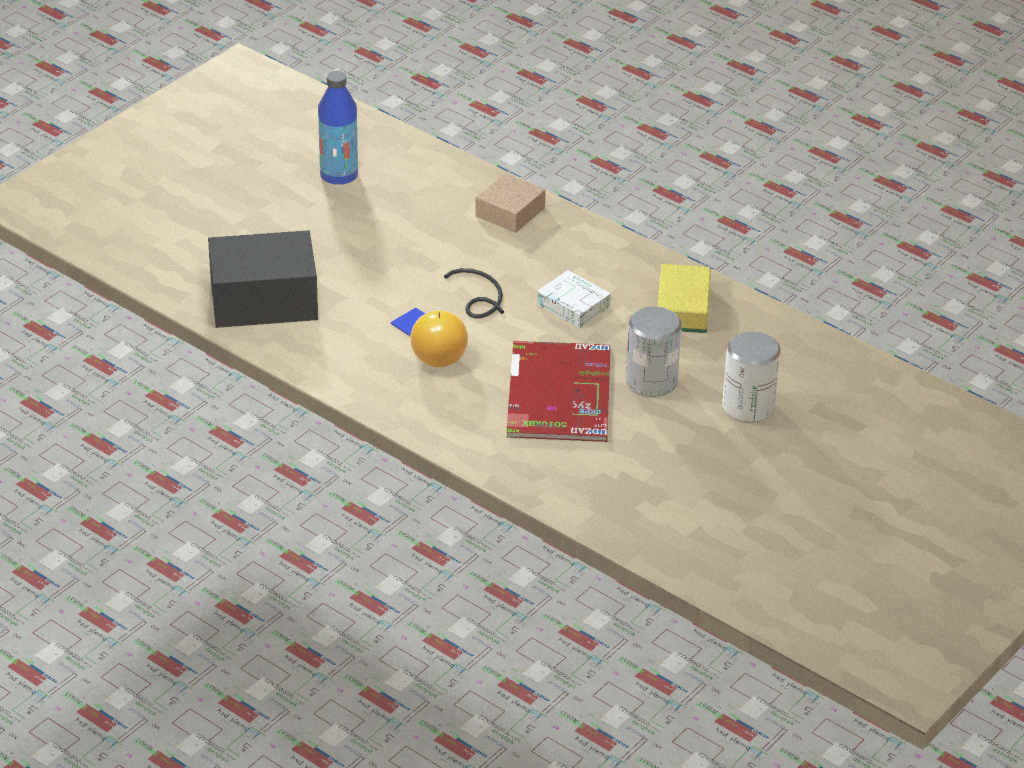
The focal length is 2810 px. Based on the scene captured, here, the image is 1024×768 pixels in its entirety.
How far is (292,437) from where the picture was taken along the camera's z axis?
502.7 cm

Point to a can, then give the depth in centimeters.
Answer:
[653, 351], 390.7 centimeters

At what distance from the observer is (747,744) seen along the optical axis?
4464 millimetres

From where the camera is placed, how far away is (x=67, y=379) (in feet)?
16.874

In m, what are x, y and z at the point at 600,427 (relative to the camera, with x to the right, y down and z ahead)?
(0.122, 0.060, 3.894)

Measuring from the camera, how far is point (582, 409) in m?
3.924

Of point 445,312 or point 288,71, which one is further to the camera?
point 288,71

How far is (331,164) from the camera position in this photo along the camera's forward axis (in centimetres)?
432.9

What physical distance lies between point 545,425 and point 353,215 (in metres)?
0.580

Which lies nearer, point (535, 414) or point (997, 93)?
point (535, 414)

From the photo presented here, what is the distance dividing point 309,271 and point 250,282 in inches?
3.41

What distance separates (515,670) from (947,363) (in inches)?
45.07

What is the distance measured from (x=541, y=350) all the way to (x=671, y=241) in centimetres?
152.3

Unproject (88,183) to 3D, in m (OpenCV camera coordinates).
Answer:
(-0.654, -0.309, 4.342)

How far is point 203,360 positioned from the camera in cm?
519.3

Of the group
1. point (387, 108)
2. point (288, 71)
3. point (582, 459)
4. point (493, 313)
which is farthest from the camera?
point (387, 108)

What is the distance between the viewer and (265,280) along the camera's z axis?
4.026 metres

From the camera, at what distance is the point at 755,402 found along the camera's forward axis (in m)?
3.896
